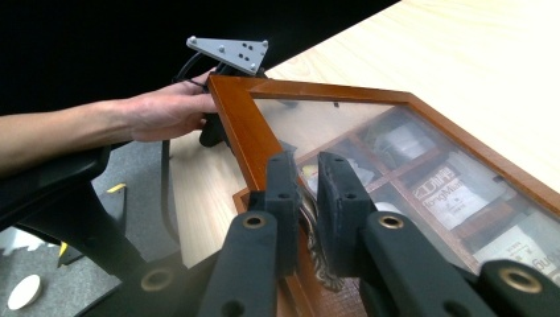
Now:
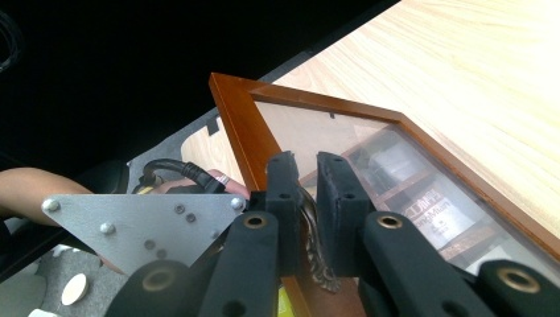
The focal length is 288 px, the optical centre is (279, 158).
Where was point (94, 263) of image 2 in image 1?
[51, 264]
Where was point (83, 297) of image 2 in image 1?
[35, 301]
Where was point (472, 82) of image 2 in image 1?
[474, 74]
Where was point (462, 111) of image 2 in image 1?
[466, 100]
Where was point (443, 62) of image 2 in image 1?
[444, 56]
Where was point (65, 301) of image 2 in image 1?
[12, 305]
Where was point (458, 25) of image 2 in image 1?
[458, 24]
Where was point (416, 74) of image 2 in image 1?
[418, 66]
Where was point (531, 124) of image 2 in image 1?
[535, 113]
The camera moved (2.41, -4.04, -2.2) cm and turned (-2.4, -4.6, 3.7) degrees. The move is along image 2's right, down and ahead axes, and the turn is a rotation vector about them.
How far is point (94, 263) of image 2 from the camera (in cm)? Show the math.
Match in image 1: (51, 264)
Lens distortion: small
With the camera's turn undone = (51, 264) rotated by (2.4, 4.6, -3.7) degrees = (96, 258)
Parallax in y = 258 − 263 = -5 px, too small to triangulate
Estimated depth ≈ 161.3 cm
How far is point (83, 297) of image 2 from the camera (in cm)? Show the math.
Match in image 1: (35, 301)
Lens distortion: small
With the camera's turn undone = (35, 301) rotated by (2.4, 4.6, -3.7) degrees = (85, 292)
Parallax in y = 292 − 297 = -5 px, too small to triangulate
Estimated depth ≈ 148.6 cm
